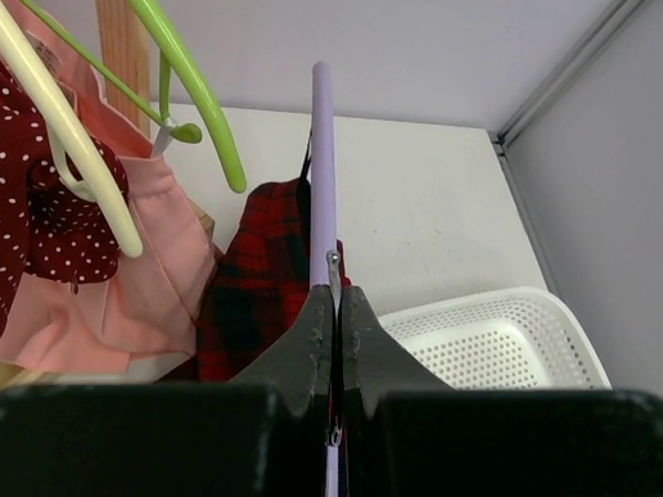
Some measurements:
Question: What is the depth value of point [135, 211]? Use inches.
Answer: approximately 14.5 in

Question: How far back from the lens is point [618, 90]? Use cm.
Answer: approximately 80.1 cm

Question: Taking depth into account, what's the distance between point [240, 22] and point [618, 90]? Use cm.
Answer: approximately 61.0 cm

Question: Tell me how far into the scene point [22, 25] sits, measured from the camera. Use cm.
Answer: approximately 36.7 cm

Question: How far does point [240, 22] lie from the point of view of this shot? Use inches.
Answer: approximately 27.1 in

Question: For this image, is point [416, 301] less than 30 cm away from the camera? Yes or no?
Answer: no

